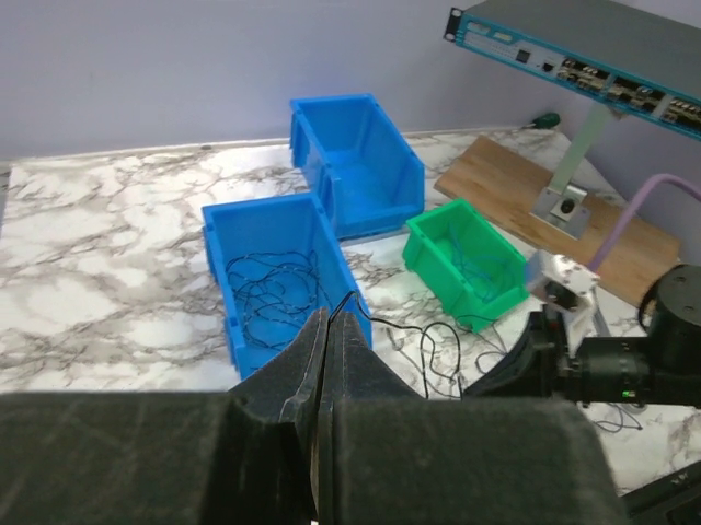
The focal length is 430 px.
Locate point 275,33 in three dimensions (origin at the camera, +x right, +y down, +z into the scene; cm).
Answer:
(-12.3, -37.0, 67.1)

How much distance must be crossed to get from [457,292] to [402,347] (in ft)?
0.35

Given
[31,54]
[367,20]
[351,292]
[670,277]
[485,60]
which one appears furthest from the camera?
[485,60]

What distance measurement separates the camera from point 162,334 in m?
0.54

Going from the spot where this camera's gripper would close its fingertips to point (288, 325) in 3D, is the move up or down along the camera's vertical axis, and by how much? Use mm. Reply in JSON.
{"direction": "down", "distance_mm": 58}

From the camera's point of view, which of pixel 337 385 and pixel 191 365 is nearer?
pixel 337 385

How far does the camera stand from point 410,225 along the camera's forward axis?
0.62m

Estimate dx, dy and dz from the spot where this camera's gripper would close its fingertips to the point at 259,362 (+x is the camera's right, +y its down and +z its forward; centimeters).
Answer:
(-11.2, 10.0, 38.7)

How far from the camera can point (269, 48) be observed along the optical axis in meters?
0.69

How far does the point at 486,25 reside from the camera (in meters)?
0.57

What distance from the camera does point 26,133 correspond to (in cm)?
66.3

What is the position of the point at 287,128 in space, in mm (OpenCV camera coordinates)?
(-125, -265, 815)

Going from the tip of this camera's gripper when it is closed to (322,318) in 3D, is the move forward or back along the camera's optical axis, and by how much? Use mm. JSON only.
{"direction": "back", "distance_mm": 18}

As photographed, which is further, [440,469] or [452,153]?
[452,153]

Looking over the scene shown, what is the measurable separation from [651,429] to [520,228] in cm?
36.2

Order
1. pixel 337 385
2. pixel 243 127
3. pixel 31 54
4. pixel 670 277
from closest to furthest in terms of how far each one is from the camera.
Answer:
1. pixel 337 385
2. pixel 670 277
3. pixel 31 54
4. pixel 243 127

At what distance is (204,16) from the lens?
2.037 ft

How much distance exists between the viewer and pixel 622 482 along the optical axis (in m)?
0.53

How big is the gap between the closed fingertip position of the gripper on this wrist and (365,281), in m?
0.50

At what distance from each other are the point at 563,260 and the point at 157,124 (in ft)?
2.21

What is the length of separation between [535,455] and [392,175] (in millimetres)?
726

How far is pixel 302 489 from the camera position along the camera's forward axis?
0.06m

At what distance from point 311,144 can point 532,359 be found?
0.46 m

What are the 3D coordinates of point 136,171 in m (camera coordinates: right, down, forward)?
(-0.359, -0.160, 0.704)

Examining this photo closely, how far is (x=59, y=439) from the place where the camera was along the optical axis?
0.03 meters

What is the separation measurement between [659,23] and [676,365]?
1.977 ft

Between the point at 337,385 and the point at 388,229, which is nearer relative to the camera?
the point at 337,385
